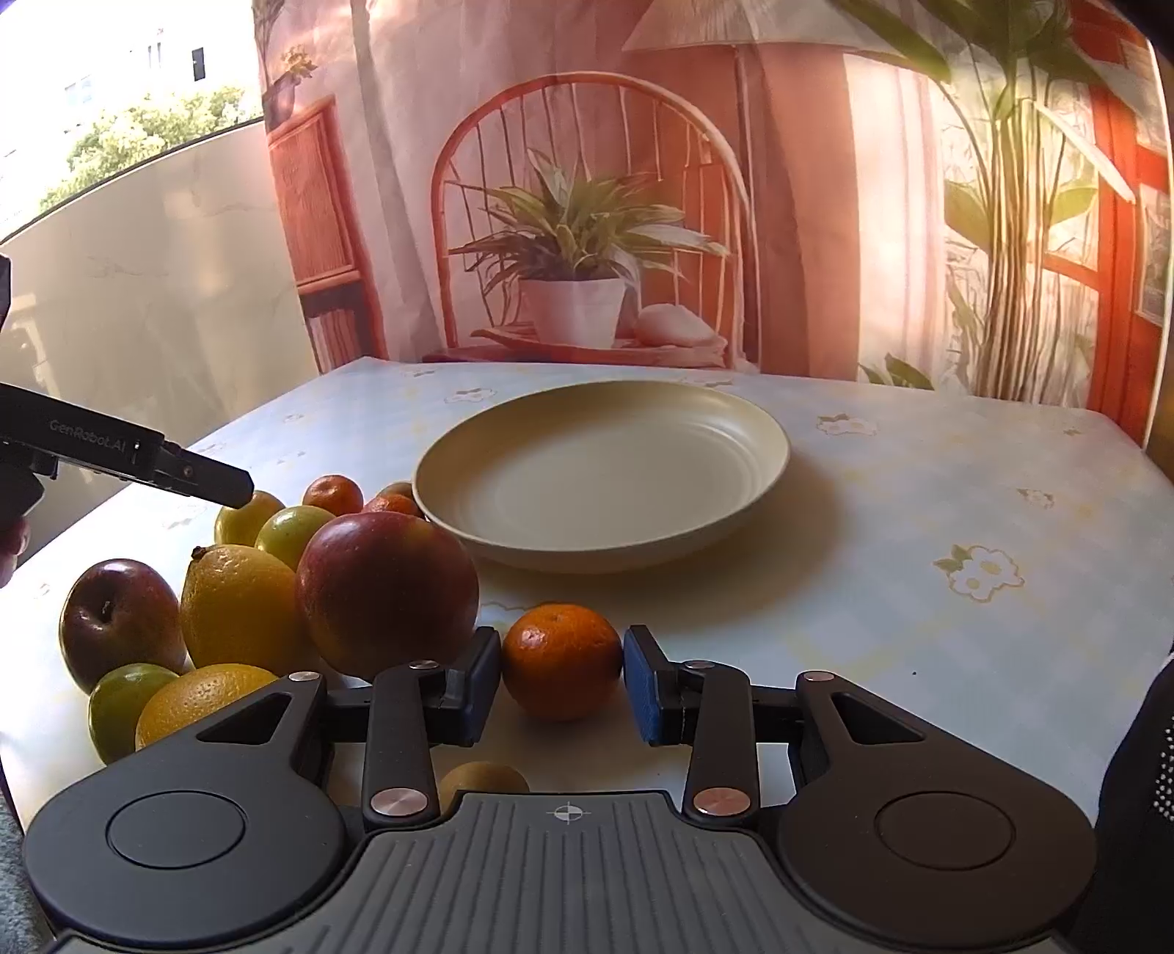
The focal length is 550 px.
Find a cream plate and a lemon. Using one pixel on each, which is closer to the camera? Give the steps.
Cream plate: at (601, 475), depth ≈ 30.3 cm
Lemon: at (205, 690), depth ≈ 12.5 cm
Depths: 12.5 < 30.3
Closer to the camera: lemon
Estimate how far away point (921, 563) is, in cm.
20.5
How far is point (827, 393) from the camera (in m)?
0.387
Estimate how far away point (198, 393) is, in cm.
94.5
